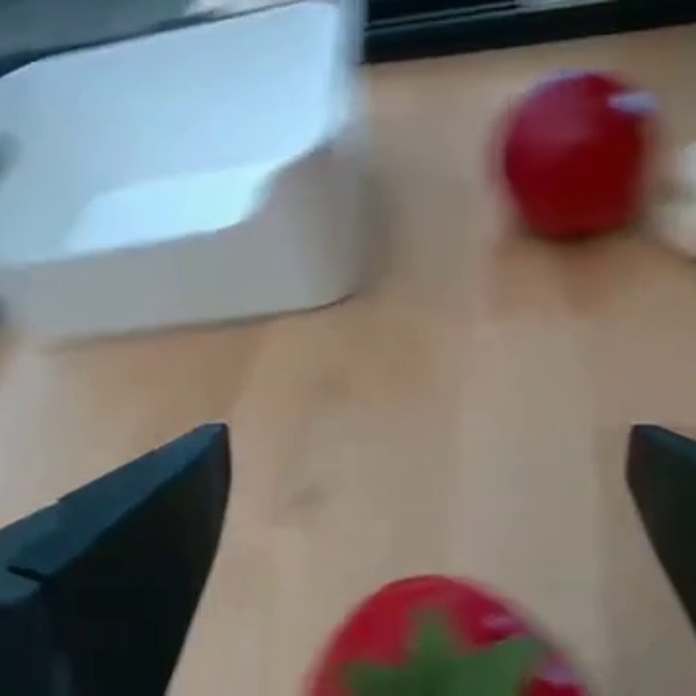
1. Planning a pinch grasp on the red tomato at (575, 128): how wide is it in centimetres? Leave out the unit.
5.9
2. Which is nearest the camera out of the green calyx at (445, 667) and the red tomato at (575, 128)?
green calyx
3. Work out how far the red tomato at (575, 128) is from the green calyx at (445, 667). Report lengths in centimetres. Leave out the unit.
21.0
